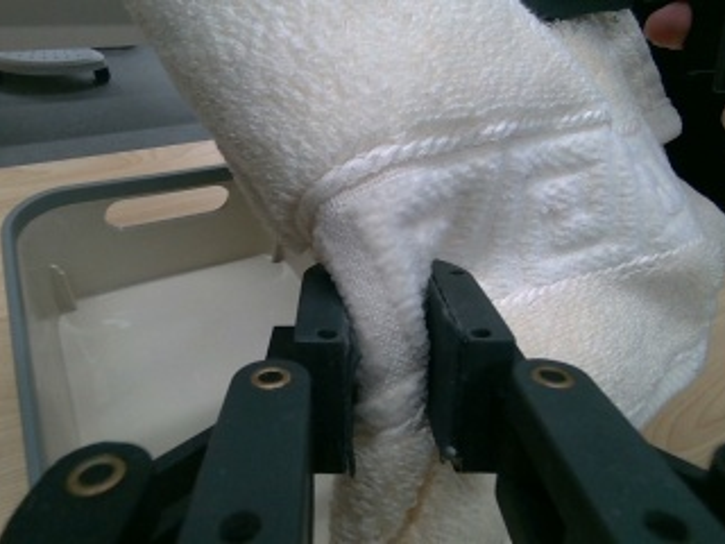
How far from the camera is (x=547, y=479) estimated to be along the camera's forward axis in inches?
2.34

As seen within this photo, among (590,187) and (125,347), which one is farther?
(125,347)

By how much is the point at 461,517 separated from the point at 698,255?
9.2 cm

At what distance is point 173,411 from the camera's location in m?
0.288

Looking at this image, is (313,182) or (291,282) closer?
(313,182)

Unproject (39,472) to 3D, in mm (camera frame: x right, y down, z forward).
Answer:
(-119, 74, 172)

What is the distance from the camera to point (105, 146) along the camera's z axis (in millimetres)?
1407

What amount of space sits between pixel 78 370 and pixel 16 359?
0.098 metres

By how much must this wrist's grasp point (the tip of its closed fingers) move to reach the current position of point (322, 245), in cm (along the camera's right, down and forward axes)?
(-1.1, -1.1, -2.4)

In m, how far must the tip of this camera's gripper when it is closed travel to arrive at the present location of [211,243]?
0.279

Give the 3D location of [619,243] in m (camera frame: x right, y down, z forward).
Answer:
(0.061, -0.007, 0.120)

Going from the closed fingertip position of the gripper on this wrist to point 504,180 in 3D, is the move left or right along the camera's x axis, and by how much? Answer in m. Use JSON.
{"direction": "right", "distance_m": 0.026}

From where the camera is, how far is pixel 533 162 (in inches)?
4.36

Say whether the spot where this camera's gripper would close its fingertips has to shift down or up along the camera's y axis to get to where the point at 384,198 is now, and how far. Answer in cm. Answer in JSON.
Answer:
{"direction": "up", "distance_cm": 2.0}

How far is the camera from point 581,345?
0.353 ft

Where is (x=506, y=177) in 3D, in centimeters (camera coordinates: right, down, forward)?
(3.0, -2.0, 10.5)

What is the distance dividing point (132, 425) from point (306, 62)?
0.259 m

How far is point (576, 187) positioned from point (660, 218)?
0.026 m

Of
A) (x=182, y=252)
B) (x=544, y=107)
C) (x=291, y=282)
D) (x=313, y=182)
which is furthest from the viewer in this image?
(x=291, y=282)

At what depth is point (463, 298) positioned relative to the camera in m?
0.087

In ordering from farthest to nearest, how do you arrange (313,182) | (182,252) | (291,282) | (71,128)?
1. (71,128)
2. (291,282)
3. (182,252)
4. (313,182)

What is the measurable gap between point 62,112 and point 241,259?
147.9cm

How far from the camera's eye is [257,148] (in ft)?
0.283

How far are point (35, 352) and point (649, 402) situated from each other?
0.792ft

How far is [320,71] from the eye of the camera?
0.087m

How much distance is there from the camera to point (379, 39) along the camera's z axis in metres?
0.095

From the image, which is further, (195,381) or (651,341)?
(195,381)
